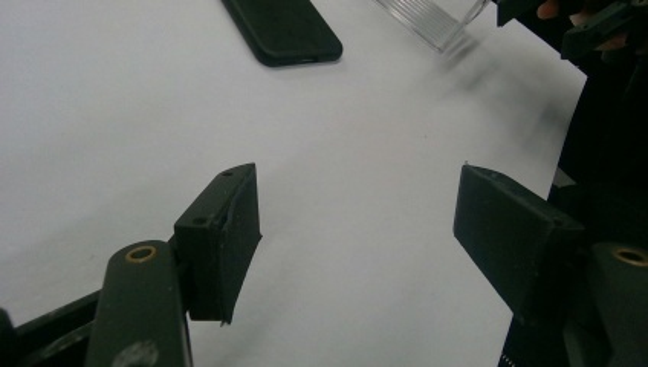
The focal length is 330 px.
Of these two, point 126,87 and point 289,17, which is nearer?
point 126,87

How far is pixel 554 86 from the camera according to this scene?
0.414 m

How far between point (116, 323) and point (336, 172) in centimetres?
17.2

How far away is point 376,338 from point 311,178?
3.81 inches

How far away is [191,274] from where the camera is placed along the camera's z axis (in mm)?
71

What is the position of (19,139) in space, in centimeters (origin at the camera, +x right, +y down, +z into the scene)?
(-14.3, -2.0, 15.4)

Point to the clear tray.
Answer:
(431, 20)

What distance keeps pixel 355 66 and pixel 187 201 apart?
18.3 centimetres

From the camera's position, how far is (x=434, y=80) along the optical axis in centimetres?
31.8

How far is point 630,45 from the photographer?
29.5 centimetres

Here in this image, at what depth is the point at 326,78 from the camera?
259 mm

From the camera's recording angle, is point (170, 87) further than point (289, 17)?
No

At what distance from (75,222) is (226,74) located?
0.419ft

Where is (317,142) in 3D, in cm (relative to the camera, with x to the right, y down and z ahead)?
(-0.5, -2.7, 22.1)

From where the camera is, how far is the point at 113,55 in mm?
197

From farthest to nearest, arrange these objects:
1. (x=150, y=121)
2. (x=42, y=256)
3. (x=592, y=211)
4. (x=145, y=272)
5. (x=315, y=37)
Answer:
(x=592, y=211) → (x=315, y=37) → (x=150, y=121) → (x=42, y=256) → (x=145, y=272)

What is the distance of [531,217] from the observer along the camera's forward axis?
0.075 meters

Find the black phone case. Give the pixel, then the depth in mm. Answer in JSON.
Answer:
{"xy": [281, 31], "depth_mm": 254}

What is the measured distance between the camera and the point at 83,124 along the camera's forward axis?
169mm
